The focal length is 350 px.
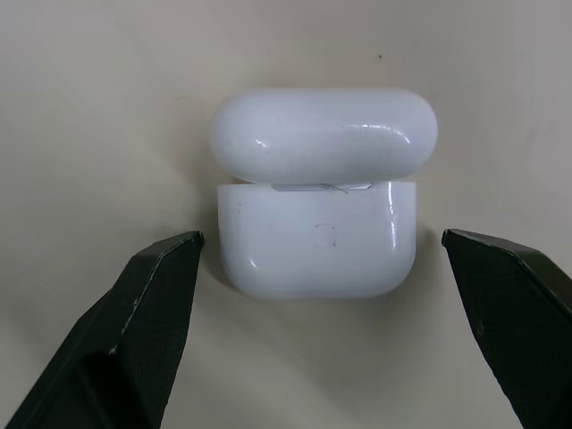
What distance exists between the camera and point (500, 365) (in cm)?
7.5

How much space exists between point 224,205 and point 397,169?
0.043 meters

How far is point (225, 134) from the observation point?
0.258 ft

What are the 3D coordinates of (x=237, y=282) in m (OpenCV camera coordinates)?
(-0.012, 0.018, 0.091)

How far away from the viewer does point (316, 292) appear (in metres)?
0.089

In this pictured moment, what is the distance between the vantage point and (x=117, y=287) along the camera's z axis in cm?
6.5

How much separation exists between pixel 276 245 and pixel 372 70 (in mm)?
65

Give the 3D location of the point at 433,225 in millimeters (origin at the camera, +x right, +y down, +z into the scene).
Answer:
(45, 3, 106)

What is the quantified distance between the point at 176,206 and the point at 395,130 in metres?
0.066

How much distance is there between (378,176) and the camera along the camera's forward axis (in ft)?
0.273

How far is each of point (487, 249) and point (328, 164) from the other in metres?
0.041

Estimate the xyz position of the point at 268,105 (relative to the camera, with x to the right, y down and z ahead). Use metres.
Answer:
(-0.004, -0.024, 0.078)

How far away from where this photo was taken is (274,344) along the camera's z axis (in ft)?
0.350

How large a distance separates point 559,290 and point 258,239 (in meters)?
0.062

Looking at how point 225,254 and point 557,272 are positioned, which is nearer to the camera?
point 557,272

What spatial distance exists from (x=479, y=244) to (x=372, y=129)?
0.122 feet

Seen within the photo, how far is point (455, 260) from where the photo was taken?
0.088 m

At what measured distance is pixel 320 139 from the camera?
0.253ft

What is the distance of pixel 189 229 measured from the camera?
0.106 metres
